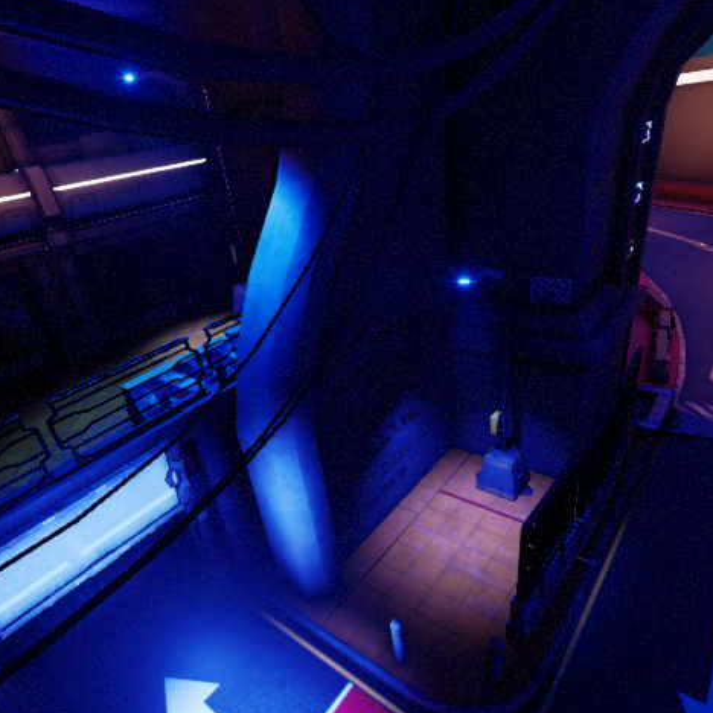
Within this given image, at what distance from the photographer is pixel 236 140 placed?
334 cm

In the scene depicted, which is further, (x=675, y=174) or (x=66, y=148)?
(x=675, y=174)

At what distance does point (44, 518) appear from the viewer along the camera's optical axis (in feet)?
22.3

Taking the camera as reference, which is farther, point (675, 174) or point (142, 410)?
point (675, 174)

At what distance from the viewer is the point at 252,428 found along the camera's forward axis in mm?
8692

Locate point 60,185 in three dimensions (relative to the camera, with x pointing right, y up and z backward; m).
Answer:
(-6.90, 3.92, -11.41)

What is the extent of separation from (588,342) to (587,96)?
4.71m

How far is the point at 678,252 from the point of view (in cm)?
2903

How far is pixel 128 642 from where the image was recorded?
9.58m

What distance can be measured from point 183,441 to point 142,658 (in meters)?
4.94

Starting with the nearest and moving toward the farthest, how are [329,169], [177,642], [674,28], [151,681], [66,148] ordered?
[329,169], [151,681], [177,642], [674,28], [66,148]

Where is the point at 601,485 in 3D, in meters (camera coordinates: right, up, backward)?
(5.49, -2.95, -11.03)

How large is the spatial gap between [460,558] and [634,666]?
3.62m

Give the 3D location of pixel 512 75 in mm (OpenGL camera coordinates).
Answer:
(3039, 5466, -10323)

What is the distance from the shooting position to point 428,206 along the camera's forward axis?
11.3 meters

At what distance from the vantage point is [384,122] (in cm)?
449

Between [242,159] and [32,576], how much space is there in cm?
1090

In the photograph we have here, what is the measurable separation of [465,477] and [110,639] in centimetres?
928

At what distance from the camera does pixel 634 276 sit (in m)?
14.7

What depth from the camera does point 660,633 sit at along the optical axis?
8.94 m

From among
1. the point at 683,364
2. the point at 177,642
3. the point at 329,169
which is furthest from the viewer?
the point at 683,364

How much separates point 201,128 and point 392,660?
9.27m

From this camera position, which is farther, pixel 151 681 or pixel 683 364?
pixel 683 364
